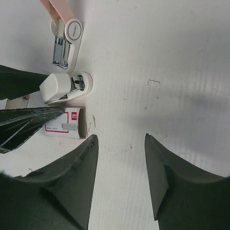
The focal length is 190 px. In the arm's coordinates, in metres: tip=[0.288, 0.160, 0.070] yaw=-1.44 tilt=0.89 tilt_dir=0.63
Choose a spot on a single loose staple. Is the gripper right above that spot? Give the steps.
Single loose staple: pixel (153, 81)
Spot straight below the gripper: (147, 127)
Error right in the image: about 0.006 m
Error up in the image: about 0.047 m
Image right, in the arm's axes = (cos(yaw), sin(yaw)) = (cos(-1.44), sin(-1.44)) = (0.130, -0.991)
Image up, in the arm's axes = (-sin(yaw), cos(yaw)) = (0.991, 0.130)
Move = error right * image right + error up * image up = 0.006 * (0.130, -0.991) + 0.047 * (0.991, 0.130) = (0.047, 0.000) m
New position = tip + move = (0.288, 0.160) + (0.047, 0.000) = (0.335, 0.160) m
Length of the move = sqrt(0.047^2 + 0.000^2) = 0.047 m
Lined up (within 0.02 m)? 0.047 >= 0.02, so no
